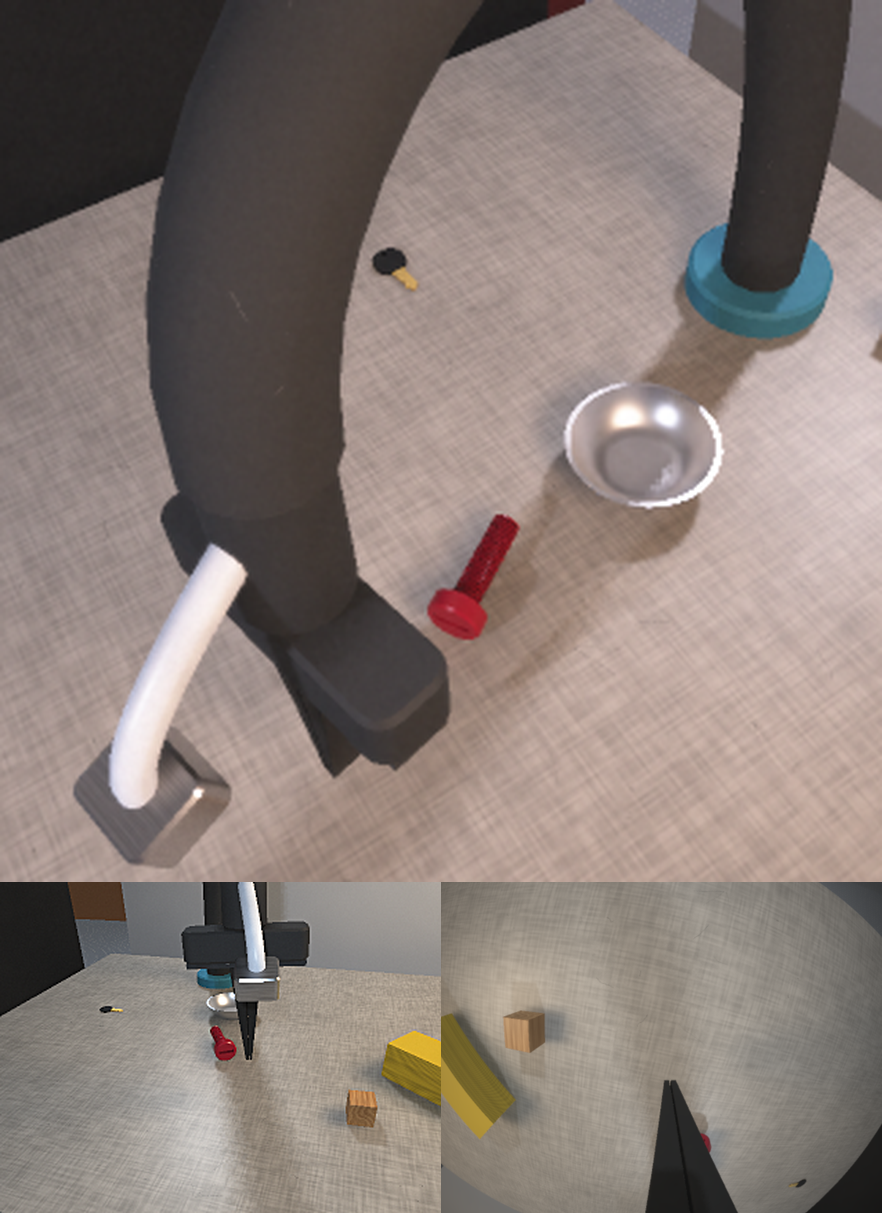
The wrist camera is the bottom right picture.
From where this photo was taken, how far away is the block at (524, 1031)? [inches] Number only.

5.7

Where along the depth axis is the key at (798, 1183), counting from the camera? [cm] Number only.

27.2

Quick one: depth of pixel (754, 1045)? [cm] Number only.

18.1

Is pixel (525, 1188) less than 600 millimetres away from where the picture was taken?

Yes

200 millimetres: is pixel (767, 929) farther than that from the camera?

No

